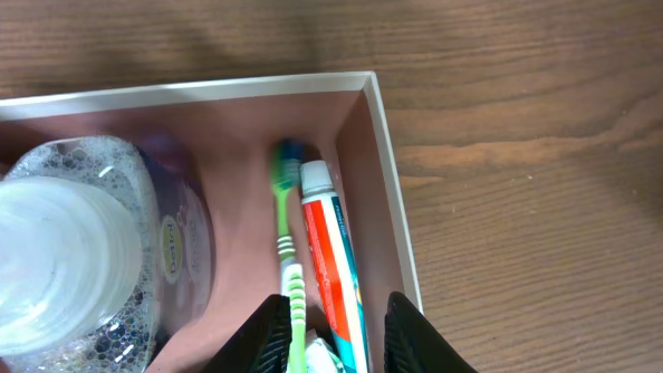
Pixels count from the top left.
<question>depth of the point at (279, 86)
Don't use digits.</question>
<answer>fourteen centimetres</answer>
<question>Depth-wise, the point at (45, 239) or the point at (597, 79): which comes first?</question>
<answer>the point at (45, 239)</answer>
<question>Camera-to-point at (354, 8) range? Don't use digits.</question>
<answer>twenty-four centimetres</answer>
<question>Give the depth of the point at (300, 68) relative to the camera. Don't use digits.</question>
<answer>twenty-three centimetres</answer>
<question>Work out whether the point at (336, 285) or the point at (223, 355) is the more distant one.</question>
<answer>the point at (336, 285)</answer>
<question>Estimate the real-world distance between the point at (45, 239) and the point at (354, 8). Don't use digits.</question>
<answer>twenty-three centimetres</answer>
